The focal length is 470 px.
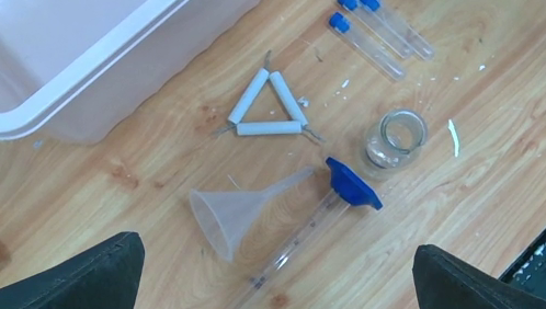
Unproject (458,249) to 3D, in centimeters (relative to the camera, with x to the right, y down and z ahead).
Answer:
(15.8, 8.1, 39.5)

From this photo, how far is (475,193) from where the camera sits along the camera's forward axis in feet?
1.332

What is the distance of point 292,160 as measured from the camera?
16.15 inches

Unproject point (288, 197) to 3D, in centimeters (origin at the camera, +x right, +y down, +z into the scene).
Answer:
(1.4, 3.7, 40.3)

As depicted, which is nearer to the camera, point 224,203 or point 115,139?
point 224,203

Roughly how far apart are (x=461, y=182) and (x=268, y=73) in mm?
192

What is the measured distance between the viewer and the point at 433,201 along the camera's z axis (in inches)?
15.91

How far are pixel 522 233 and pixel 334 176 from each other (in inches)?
6.88

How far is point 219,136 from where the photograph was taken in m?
0.414

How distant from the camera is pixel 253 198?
379 mm

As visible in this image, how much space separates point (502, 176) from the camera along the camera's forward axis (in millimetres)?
409

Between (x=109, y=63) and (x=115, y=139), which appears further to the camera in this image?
(x=115, y=139)

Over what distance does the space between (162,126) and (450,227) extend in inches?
10.32

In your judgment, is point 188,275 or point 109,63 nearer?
point 109,63

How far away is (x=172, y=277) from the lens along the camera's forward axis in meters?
0.388

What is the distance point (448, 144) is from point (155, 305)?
28.7cm

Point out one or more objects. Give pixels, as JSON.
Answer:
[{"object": "clear funnel", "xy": [227, 222]}]

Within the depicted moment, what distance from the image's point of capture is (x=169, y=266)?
0.390 m
